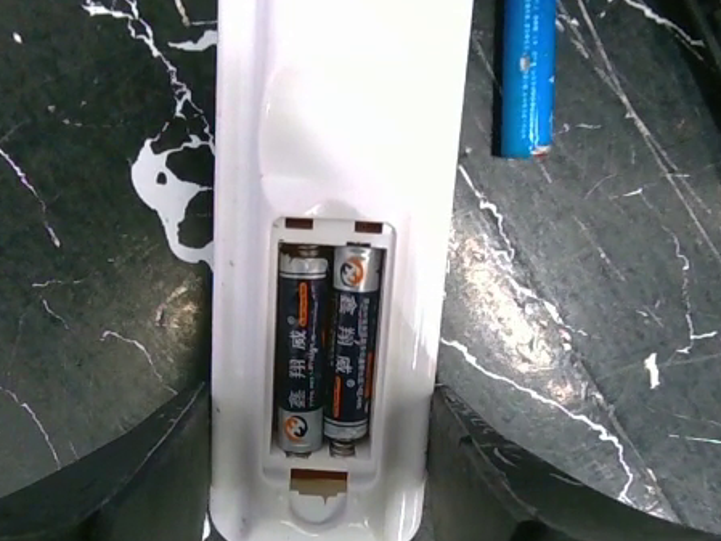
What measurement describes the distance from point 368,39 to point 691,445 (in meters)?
0.125

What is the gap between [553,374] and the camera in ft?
0.500

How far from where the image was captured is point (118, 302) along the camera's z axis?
144mm

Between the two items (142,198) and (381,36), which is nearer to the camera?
(381,36)

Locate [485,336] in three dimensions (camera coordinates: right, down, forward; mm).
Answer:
(30, 16, 150)

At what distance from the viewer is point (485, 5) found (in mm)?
138

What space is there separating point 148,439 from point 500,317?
86 mm

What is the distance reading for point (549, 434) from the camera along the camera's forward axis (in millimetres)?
155

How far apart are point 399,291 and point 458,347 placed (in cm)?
3.2

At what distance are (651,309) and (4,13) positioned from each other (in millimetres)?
159

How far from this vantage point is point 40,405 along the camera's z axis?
147 mm

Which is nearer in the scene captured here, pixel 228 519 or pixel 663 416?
pixel 228 519

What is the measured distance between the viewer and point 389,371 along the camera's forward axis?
129 millimetres

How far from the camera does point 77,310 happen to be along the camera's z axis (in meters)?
0.143

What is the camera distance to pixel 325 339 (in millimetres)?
129

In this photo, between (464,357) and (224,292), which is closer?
(224,292)

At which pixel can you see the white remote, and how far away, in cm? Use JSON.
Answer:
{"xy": [341, 121], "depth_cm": 11.9}

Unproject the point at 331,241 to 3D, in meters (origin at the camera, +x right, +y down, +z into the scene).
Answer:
(-0.006, -0.006, 0.123)
